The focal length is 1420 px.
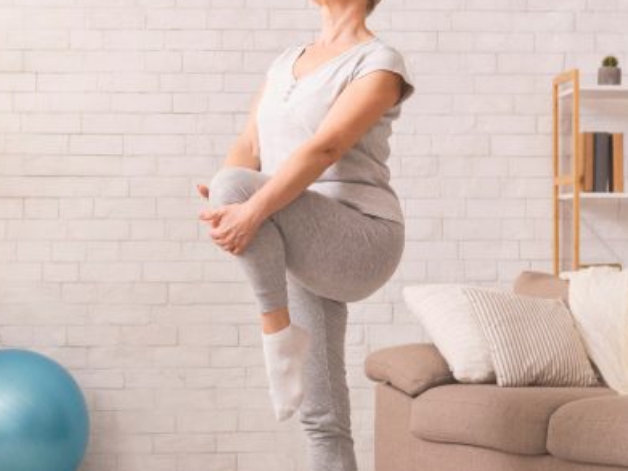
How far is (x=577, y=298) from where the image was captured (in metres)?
4.53

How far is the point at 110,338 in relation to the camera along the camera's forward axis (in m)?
5.35

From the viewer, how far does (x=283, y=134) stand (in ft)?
10.7

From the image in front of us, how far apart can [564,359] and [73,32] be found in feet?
7.56

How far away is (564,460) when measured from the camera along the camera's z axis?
378 centimetres

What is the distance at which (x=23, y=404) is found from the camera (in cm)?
472

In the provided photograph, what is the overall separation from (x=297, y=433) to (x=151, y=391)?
572mm

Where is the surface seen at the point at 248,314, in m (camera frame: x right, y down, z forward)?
(-0.25, 0.30, 5.36)

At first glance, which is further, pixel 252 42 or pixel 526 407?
pixel 252 42

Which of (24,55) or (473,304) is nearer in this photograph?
(473,304)

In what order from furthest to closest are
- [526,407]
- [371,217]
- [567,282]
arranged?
[567,282] > [526,407] > [371,217]

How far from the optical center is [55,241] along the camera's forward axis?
5344 mm

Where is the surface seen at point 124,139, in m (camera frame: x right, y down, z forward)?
(-0.72, -0.36, 5.38)

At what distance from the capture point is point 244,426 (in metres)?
5.35

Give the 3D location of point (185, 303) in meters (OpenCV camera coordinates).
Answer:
(-0.48, 0.25, 5.36)

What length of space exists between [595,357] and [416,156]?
1350 millimetres

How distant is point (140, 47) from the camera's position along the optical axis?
17.7 ft

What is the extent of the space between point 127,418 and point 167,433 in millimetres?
161

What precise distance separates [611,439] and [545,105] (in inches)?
83.4

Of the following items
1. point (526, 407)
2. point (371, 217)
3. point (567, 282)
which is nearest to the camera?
point (371, 217)

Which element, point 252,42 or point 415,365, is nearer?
point 415,365

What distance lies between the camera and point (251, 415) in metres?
5.35

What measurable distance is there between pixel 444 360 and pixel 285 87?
131 cm
